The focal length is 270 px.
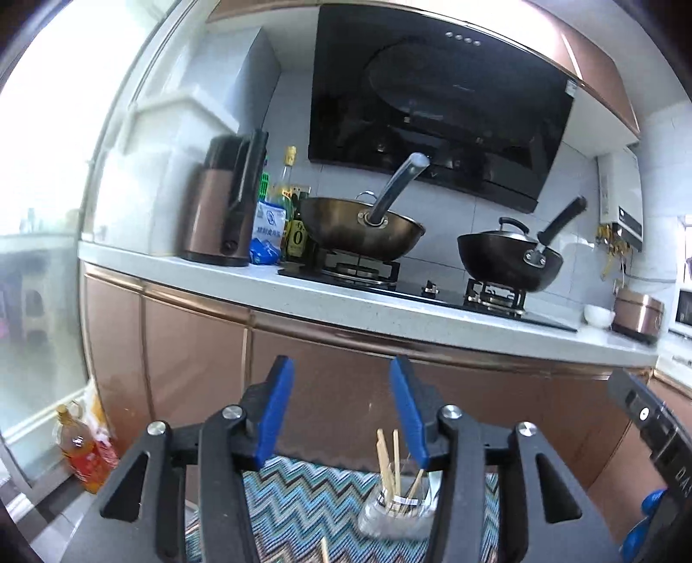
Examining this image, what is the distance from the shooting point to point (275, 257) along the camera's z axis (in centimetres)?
67.0

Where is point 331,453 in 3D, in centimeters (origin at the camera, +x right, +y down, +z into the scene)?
(-2.1, 31.1, 44.4)

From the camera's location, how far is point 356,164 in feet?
2.89

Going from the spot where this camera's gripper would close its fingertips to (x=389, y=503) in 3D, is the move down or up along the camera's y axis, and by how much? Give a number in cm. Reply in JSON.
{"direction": "down", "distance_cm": 25.0}

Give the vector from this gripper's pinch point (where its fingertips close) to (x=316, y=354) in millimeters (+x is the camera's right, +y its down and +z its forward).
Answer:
(-41, 64, 281)

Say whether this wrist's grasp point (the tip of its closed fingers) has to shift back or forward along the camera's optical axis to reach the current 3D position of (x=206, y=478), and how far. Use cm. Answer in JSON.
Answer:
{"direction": "back", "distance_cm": 8.1}

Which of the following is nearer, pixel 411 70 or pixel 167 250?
pixel 167 250

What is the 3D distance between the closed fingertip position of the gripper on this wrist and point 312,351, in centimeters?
29.1

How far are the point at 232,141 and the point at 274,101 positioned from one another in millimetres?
702

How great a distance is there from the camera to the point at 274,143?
93.1 centimetres

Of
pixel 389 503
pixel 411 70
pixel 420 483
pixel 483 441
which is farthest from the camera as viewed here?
pixel 411 70

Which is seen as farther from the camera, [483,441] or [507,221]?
[507,221]

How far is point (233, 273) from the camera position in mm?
401

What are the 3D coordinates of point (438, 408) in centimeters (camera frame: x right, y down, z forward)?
(3.3, 4.0, 8.1)

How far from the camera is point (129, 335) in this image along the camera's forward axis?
1.461 feet

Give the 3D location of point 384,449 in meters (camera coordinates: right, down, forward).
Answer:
(0.055, 0.209, 0.304)

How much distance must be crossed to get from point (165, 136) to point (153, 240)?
22.8 centimetres

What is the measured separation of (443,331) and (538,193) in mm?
840

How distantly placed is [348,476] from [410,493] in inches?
6.73

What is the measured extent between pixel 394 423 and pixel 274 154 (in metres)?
1.00

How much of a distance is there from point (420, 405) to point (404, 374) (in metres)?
0.02

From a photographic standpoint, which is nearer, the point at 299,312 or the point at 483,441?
the point at 483,441

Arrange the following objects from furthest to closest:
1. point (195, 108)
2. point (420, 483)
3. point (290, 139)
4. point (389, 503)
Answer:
point (290, 139), point (195, 108), point (420, 483), point (389, 503)

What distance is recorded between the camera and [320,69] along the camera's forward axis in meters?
0.62

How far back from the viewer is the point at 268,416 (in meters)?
0.08

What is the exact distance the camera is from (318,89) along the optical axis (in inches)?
26.60

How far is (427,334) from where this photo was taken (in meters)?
0.39
